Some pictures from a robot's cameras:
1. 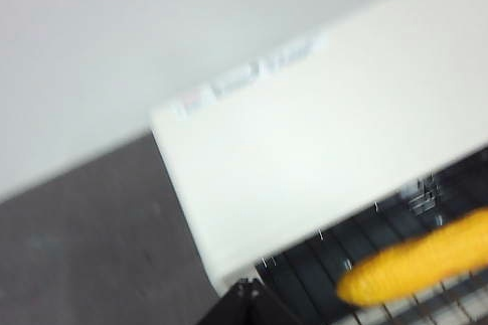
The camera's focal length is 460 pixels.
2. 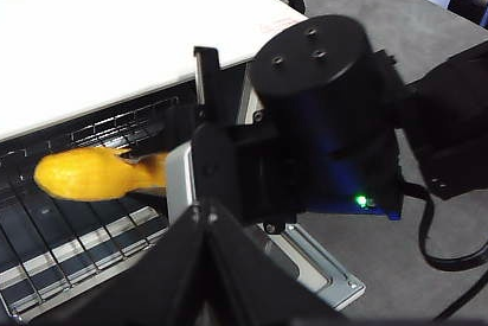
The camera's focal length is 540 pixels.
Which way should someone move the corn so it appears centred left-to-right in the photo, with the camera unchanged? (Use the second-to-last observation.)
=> Left.
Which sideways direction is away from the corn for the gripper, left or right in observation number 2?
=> Right.
